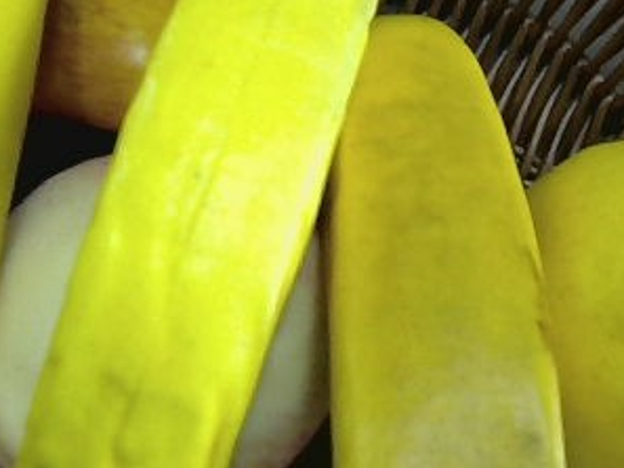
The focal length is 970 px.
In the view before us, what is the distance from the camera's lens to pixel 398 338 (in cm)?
15.7

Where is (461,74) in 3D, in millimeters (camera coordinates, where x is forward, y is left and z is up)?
(183, -28, 31)

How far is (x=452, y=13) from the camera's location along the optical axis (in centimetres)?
24.2

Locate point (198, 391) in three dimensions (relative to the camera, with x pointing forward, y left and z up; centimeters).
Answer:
(14.5, 1.6, -2.3)

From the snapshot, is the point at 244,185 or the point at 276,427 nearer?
the point at 244,185

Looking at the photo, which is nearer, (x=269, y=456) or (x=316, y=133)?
(x=316, y=133)

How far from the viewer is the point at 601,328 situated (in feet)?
0.58

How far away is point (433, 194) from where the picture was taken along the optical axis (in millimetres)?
165

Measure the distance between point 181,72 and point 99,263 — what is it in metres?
0.03

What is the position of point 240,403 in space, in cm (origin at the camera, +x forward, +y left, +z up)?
(14.9, 1.1, -2.6)

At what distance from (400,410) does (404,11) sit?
124 millimetres

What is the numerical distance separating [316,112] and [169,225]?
3.2 centimetres

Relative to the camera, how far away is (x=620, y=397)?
17.5 centimetres

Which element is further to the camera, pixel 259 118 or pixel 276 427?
pixel 276 427

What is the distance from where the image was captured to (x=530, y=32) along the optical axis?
0.787 feet

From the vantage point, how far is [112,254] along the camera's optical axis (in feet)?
0.48

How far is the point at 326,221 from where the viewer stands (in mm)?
171

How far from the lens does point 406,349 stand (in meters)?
0.16
